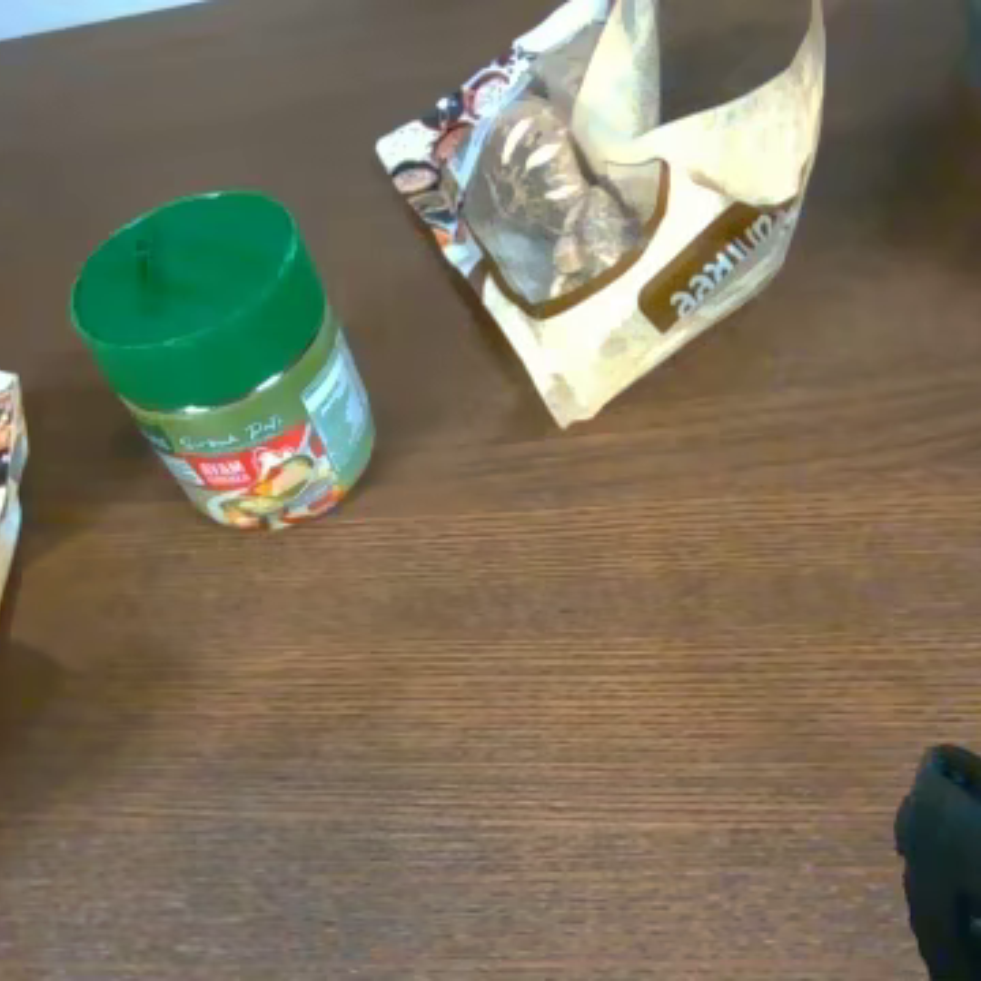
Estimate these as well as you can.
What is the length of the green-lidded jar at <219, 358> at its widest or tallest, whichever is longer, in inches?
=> 3.9in.
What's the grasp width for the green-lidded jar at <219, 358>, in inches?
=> 2.4in.
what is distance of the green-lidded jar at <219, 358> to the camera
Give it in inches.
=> 8.9in.
